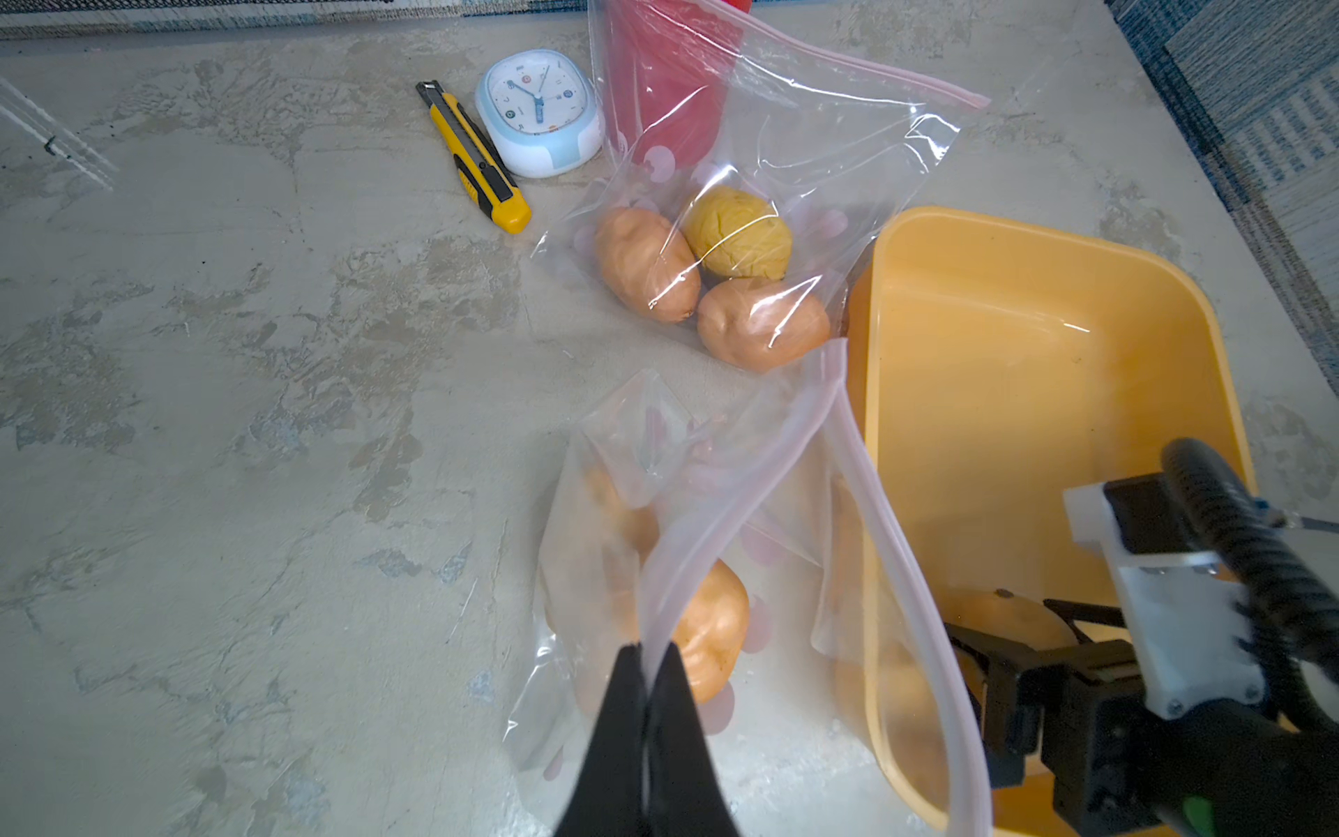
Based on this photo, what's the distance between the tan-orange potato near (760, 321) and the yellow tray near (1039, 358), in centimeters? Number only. 26
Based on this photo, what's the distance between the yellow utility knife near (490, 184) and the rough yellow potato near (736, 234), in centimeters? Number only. 20
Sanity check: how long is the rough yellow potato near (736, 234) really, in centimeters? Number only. 8
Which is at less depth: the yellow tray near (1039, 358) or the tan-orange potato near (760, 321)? tan-orange potato
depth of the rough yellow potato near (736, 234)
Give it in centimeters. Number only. 33
